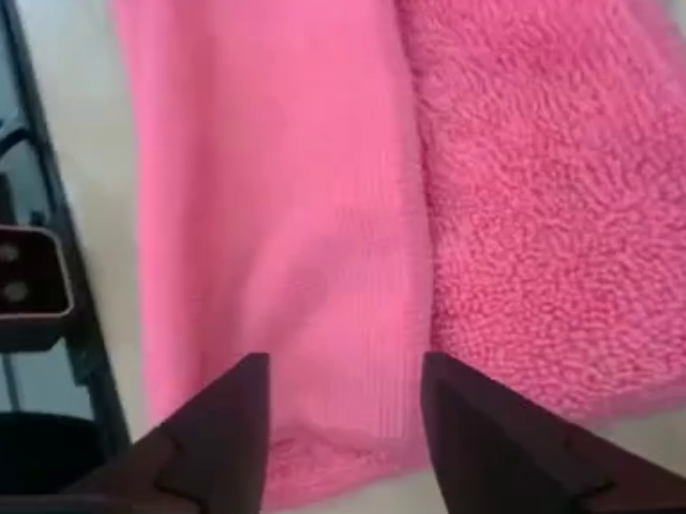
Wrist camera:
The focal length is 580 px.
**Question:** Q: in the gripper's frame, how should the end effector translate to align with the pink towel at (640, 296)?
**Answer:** 5.7 cm right, 1.2 cm up.

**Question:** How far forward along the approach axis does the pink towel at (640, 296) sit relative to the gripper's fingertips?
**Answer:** 1.0 cm.

